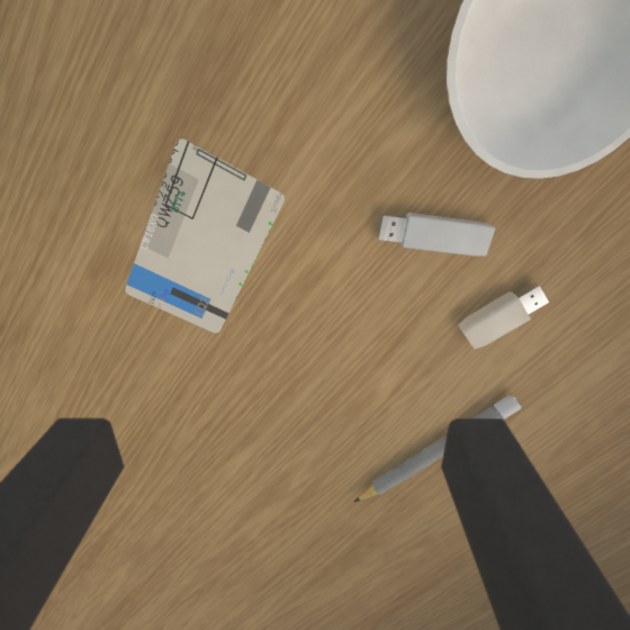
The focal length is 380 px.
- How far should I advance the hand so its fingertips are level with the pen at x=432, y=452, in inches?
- 4.3 in or so.
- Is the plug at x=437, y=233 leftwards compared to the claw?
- no
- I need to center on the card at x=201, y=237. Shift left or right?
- Left, judging by the image.
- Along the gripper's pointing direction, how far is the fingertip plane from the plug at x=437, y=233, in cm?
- Still 10.8 cm.
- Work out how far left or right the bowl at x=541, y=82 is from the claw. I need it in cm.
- Close to 10.2 cm to the right.
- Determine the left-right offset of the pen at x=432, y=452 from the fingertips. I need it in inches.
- About 3.3 in to the right.
